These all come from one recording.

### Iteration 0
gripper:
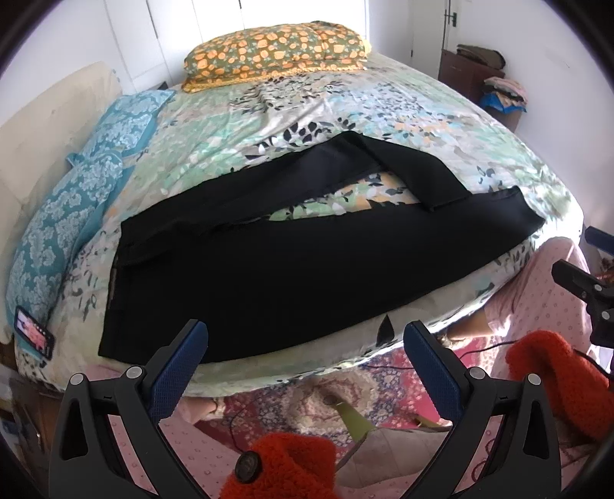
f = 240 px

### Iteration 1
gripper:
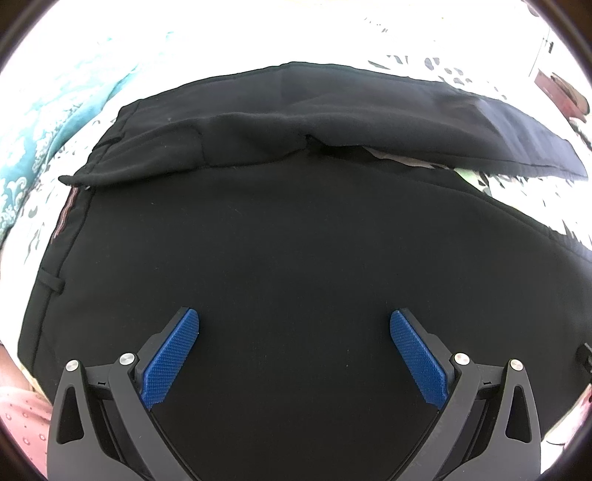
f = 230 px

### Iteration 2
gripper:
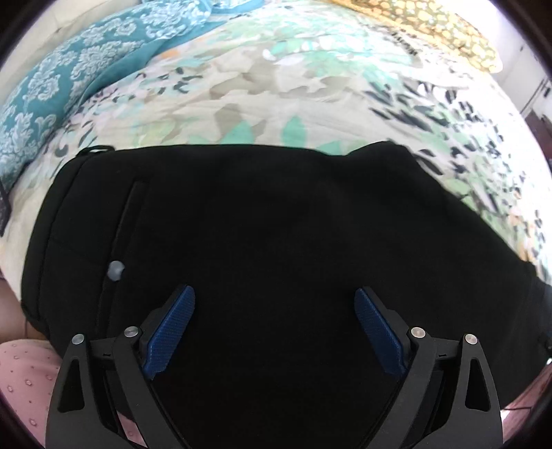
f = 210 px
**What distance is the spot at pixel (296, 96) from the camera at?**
8.4 in.

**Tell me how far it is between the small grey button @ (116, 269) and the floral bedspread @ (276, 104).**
8.4 in.

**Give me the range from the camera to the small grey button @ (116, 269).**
3.9 in.

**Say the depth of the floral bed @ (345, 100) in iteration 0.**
27.7 in.

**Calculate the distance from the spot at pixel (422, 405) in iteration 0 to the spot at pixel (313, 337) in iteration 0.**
23.1 in.

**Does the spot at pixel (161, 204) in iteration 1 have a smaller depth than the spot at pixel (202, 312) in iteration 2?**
No.

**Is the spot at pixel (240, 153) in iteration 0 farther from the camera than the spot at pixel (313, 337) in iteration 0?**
Yes.

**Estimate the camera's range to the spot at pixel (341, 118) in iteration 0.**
24.7 in.

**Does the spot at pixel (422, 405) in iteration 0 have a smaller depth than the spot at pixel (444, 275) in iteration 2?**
No.

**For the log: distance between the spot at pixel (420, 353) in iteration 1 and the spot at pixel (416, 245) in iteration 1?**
2.5 in.

